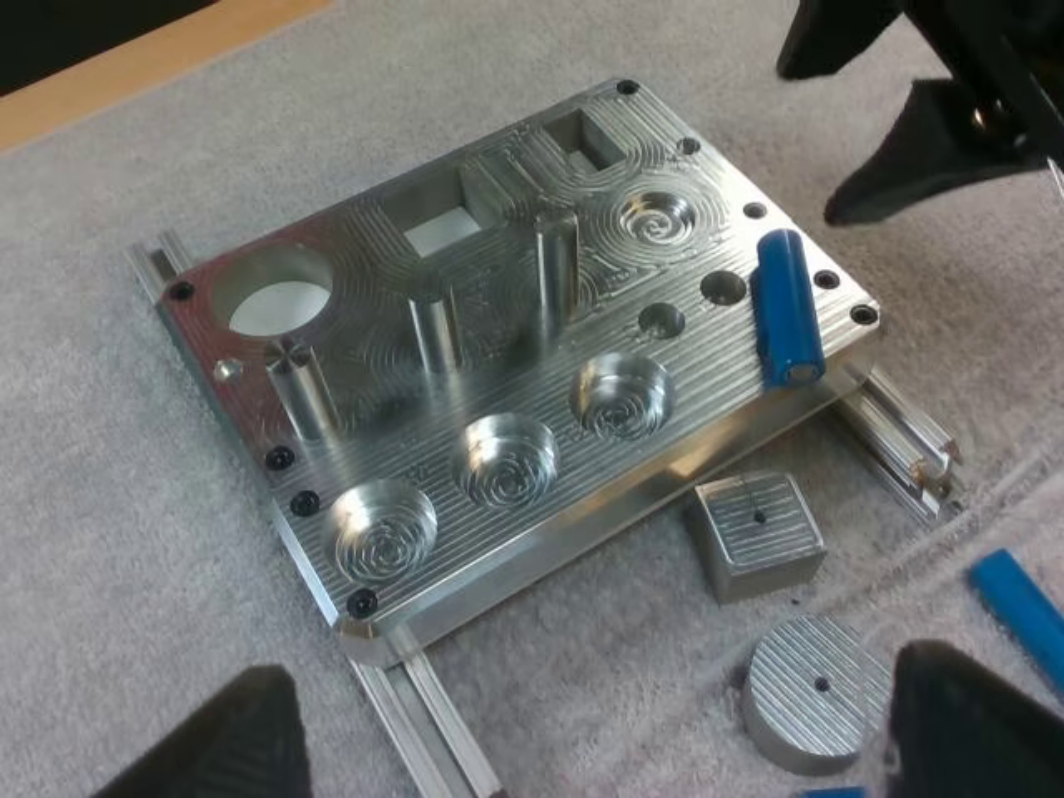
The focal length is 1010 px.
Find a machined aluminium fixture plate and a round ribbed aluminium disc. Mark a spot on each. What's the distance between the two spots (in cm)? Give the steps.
Machined aluminium fixture plate: pixel (526, 364), depth ≈ 39.5 cm
Round ribbed aluminium disc: pixel (815, 685), depth ≈ 35.4 cm
Offset in the image plane ≈ 15.3 cm
Depth offset = 39.5 − 35.4 = 4.1 cm
Straight-line distance = √(offset in the image plane² + depth offset²) = √(15.3² + 4.1²) = 15.8 cm
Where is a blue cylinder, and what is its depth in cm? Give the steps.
Position in the image: (785, 311)
Opposite edges: (755, 314), (814, 303)
Apparent span = √((814 − 755)² + (314 − 303)²) = 60 px
Actual span ≈ 2.3 cm
Distance = focal length × actual span ÷ apparent span = 1010 × 2.3 ÷ 60 = 38.7 cm
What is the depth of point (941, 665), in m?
0.090
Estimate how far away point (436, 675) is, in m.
0.365
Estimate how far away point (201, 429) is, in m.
0.450
